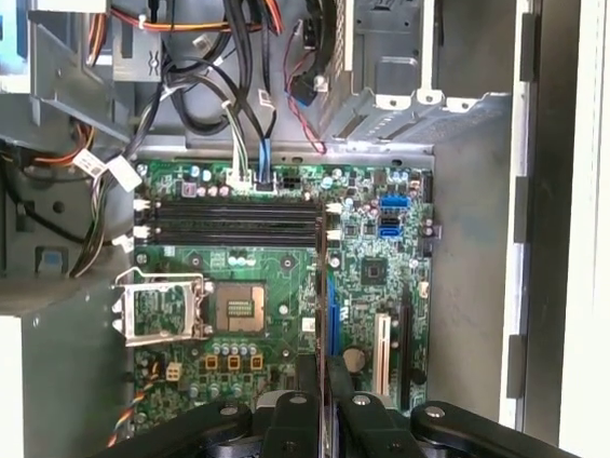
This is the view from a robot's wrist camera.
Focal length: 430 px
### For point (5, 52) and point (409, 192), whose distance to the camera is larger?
point (409, 192)

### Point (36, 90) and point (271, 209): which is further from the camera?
point (271, 209)

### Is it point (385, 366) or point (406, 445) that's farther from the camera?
point (385, 366)

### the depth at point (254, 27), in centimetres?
33.5

